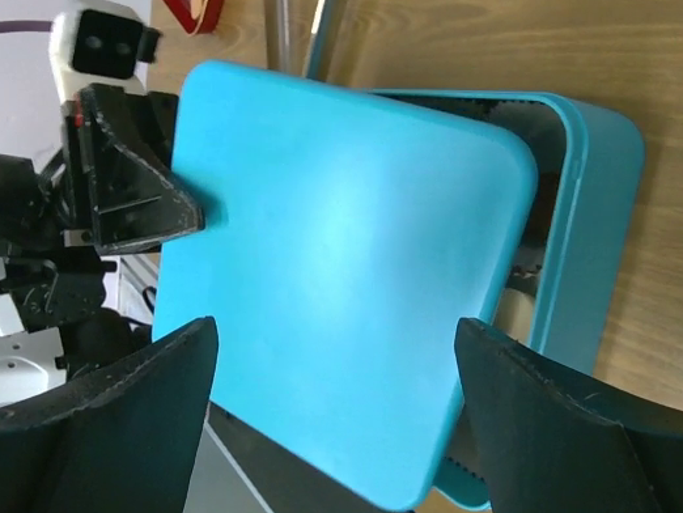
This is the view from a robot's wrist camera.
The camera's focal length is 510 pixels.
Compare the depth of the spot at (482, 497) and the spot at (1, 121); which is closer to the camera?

The spot at (482, 497)

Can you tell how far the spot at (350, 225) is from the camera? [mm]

Roughly 229 mm

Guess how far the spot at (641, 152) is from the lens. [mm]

Roughly 212 mm

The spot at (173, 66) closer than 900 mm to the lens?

Yes

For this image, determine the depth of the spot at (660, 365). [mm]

Roughly 220 mm

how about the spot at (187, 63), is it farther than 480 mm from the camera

Yes

